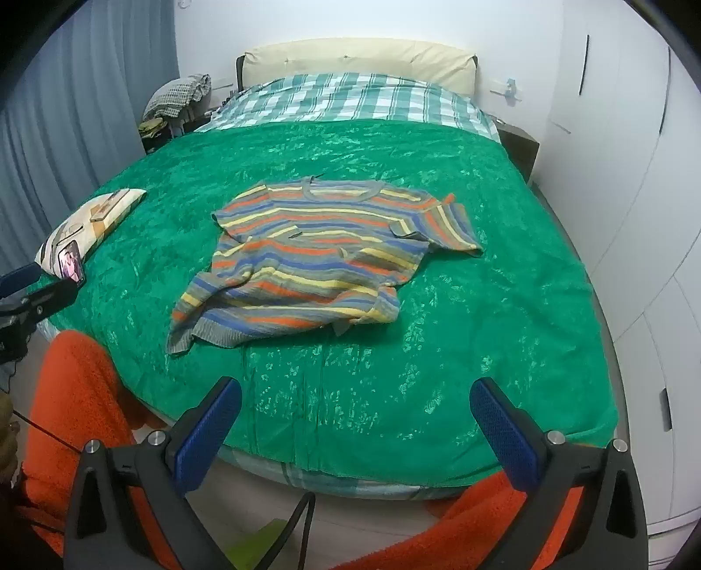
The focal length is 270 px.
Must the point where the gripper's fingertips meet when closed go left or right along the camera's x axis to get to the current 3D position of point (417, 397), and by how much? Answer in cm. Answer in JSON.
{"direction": "right", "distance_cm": 7.2}

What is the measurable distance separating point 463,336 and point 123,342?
51.6 centimetres

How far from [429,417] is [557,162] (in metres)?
2.034

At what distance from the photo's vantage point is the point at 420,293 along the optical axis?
371 millimetres

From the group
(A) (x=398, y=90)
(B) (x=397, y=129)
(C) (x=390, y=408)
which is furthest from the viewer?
(A) (x=398, y=90)

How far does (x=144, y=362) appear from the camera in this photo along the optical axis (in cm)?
30.7

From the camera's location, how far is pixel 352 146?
2.446 feet

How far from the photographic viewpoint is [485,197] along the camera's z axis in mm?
539

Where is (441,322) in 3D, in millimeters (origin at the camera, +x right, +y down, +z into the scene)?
(117, 29, 339)

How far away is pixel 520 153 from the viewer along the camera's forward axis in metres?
1.302

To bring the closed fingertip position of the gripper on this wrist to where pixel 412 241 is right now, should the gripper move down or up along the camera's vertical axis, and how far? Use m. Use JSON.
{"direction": "up", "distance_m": 0.128}

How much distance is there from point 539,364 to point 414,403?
0.185m

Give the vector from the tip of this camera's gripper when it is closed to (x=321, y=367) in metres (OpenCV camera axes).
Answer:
(-0.036, 0.043, 0.177)

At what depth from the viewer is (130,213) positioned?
1.866ft

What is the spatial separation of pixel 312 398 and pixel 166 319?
10.36 inches

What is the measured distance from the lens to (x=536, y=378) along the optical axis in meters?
0.281

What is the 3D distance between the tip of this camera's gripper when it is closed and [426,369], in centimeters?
19.6

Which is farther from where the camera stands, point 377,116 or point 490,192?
point 377,116

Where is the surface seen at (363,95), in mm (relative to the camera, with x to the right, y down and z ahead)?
(63, -1142, 1192)

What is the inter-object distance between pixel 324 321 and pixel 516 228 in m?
0.427

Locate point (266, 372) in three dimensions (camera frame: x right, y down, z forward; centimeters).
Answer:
(-10.3, 8.7, 30.2)

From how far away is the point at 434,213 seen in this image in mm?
470

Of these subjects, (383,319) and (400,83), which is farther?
(400,83)

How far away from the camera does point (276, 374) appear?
30.1cm

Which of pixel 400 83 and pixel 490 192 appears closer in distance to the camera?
pixel 490 192

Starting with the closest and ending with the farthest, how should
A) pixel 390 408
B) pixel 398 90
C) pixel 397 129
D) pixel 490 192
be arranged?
pixel 390 408 < pixel 490 192 < pixel 397 129 < pixel 398 90

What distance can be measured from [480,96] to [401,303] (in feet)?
6.429
